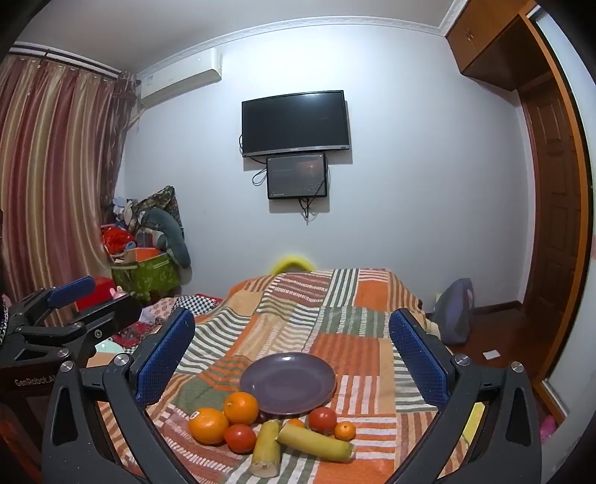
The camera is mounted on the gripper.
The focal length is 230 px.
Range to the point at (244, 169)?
5.1 ft.
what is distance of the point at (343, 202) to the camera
4.8 ft.
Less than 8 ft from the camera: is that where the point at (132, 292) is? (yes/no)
Yes.
